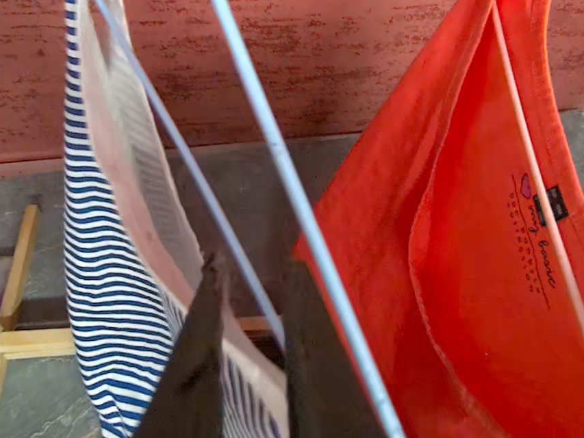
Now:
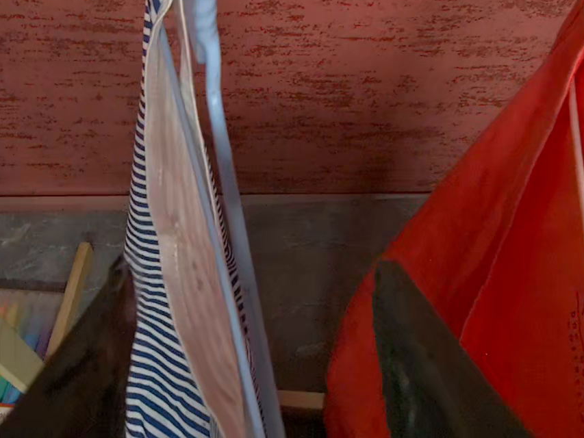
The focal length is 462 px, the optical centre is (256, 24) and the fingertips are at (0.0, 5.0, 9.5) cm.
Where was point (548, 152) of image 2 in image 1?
[475, 64]
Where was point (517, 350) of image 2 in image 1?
[459, 237]
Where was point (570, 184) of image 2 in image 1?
[500, 86]
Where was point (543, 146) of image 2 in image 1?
[472, 59]
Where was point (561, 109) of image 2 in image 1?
[485, 24]
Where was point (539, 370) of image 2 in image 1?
[480, 248]
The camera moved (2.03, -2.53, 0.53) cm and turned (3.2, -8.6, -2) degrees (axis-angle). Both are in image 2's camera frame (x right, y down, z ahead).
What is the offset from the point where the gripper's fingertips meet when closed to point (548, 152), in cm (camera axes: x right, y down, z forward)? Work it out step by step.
In image 1: (475, 64)
Lens distortion: small, but non-square pixels can throw off triangulation
Estimated depth ≈ 28.6 cm
Right of the camera ≈ 18.1 cm
Down from the camera ≈ 7.5 cm
Offset = (right, down, depth) - fingertips = (18.1, 7.5, 28.6) - (0.0, 5.0, 9.5) = (18.1, 2.5, 19.1) cm
Between the fingers? no
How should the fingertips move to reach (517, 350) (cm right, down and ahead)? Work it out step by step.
In image 1: (459, 237)
Lens distortion: small, but non-square pixels can throw off triangulation
Estimated depth ≈ 27.1 cm
Right of the camera ≈ 15.4 cm
Down from the camera ≈ 18.0 cm
Offset = (right, down, depth) - fingertips = (15.4, 18.0, 27.1) - (0.0, 5.0, 9.5) = (15.4, 13.0, 17.6) cm
Between the fingers? no
